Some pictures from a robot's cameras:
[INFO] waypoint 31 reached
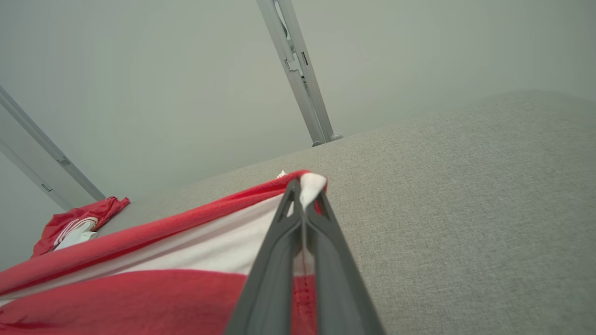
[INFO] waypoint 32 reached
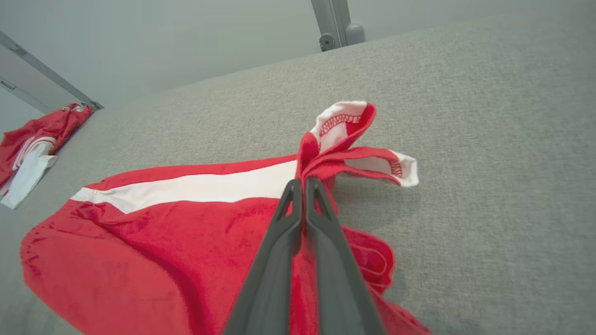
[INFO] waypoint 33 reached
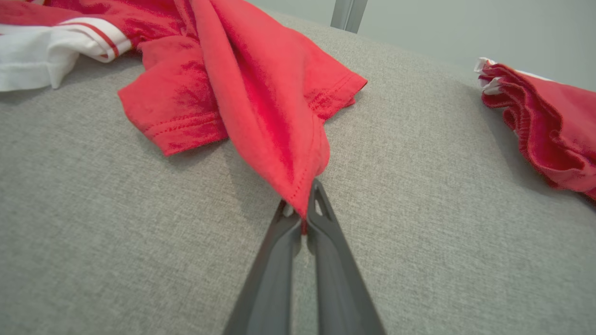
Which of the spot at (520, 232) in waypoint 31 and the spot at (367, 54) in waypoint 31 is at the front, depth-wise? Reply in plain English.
It's the spot at (520, 232) in waypoint 31.
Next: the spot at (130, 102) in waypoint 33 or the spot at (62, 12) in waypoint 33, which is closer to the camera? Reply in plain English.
The spot at (130, 102) in waypoint 33.
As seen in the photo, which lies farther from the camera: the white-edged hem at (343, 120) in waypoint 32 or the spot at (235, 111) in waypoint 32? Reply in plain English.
The spot at (235, 111) in waypoint 32 is further away.
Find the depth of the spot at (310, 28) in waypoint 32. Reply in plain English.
It's about 554 mm away.
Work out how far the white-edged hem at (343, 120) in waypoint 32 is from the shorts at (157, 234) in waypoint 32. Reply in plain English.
About 169 mm, straight-line.
